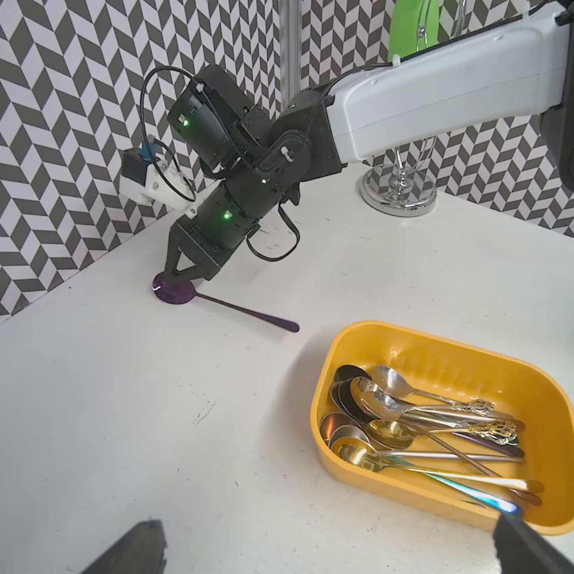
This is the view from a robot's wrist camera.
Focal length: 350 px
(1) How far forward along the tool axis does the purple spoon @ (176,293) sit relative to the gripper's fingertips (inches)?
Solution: Approximately 14.9 in.
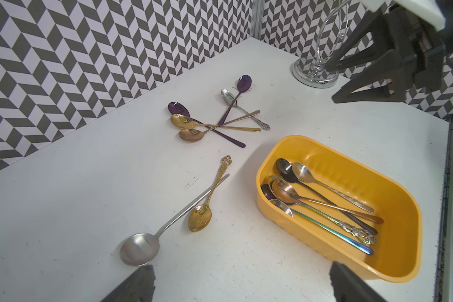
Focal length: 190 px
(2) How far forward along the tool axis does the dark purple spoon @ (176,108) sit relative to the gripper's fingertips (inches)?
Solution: Approximately 15.7 in.
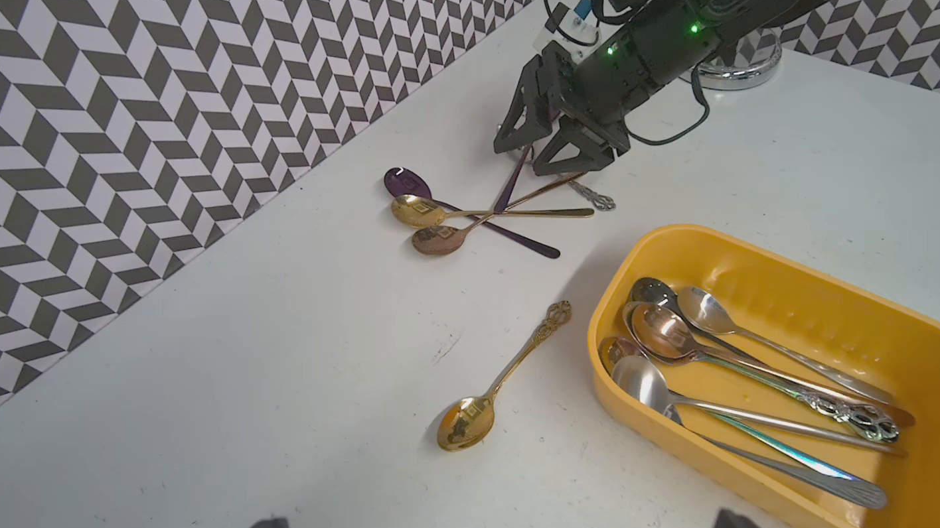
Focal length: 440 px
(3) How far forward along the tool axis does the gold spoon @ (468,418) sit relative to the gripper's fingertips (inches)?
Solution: Approximately 7.6 in.
